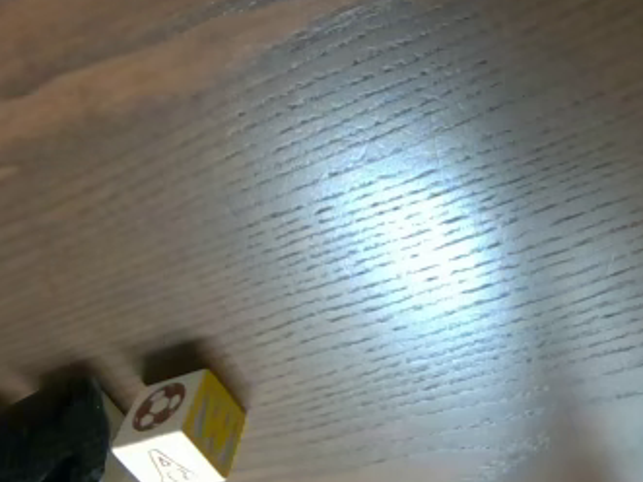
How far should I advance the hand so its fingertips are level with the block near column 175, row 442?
8.7 cm
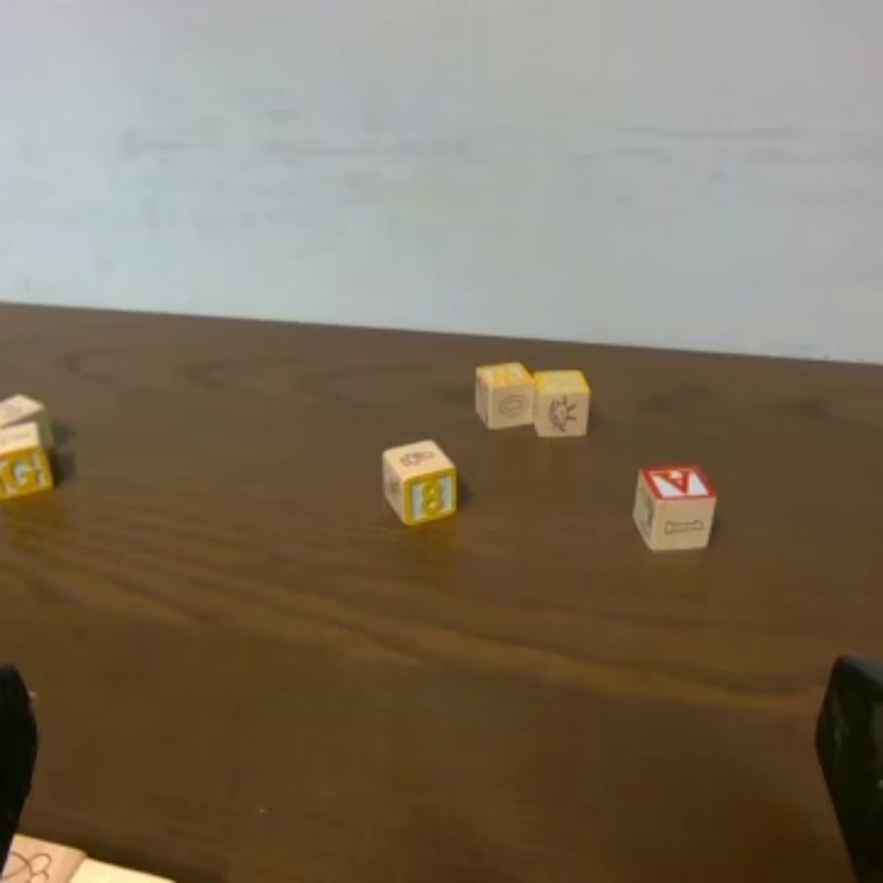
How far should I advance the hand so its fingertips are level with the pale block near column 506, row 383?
38.2 cm
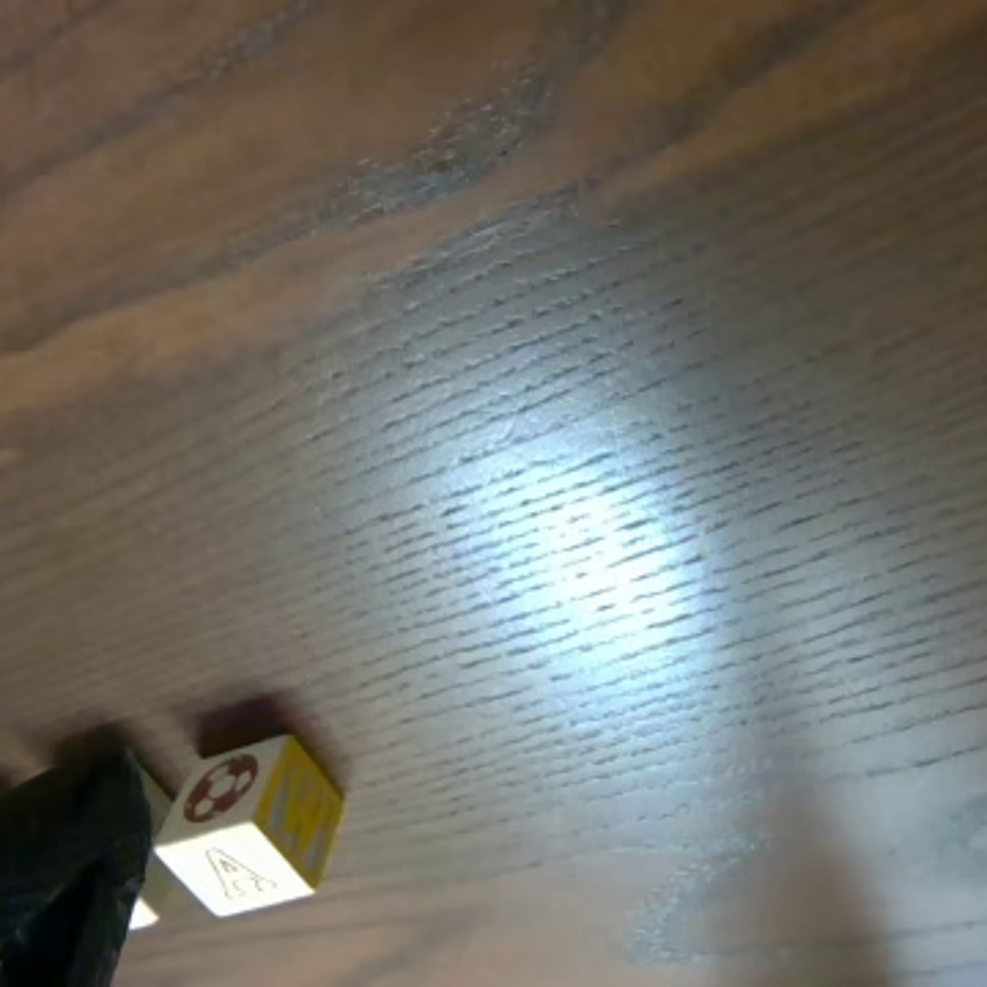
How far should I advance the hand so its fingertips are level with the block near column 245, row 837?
8.8 cm
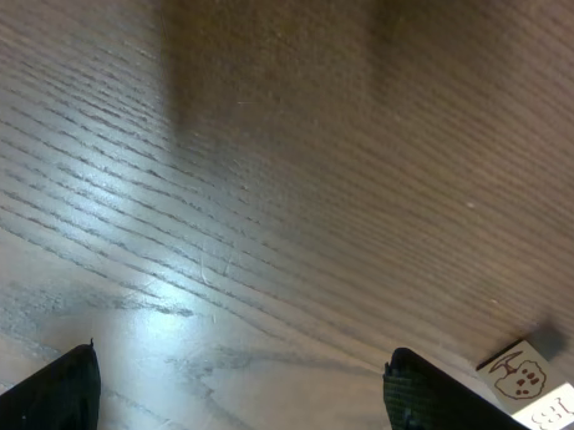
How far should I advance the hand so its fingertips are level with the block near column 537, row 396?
6.5 cm
